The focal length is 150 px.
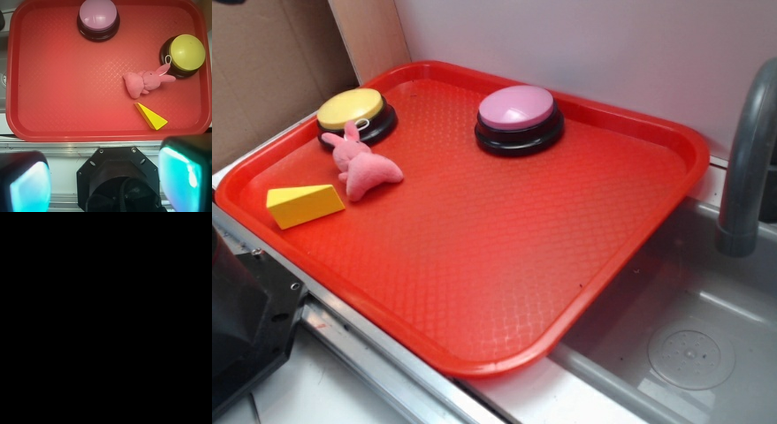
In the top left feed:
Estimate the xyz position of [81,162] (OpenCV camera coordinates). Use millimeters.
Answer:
(-48, 112, 286)

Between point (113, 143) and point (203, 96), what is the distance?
0.696 feet

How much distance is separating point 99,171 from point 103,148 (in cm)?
4.1

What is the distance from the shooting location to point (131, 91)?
272 mm

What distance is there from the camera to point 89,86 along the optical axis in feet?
0.968

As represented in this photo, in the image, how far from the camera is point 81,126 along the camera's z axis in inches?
11.42

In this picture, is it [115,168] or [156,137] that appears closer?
[115,168]

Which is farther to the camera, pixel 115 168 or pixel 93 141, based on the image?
pixel 93 141

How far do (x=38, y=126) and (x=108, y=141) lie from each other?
0.143 m

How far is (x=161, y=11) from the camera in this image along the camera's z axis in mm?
311

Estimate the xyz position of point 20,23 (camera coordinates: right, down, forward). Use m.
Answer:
(-0.186, -0.178, 0.299)

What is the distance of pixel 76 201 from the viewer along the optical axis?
0.280 m

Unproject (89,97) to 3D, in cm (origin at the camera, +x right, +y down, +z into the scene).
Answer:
(-3.3, -1.7, 29.4)

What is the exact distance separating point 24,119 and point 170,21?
37.5 centimetres

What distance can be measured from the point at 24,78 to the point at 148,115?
256mm

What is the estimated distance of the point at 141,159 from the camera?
0.883ft

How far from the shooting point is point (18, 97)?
0.954 ft

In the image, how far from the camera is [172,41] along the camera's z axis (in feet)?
0.889

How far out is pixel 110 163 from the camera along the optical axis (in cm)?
25.8

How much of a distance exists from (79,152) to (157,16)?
33.3 centimetres

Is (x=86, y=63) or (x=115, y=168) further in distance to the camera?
(x=86, y=63)
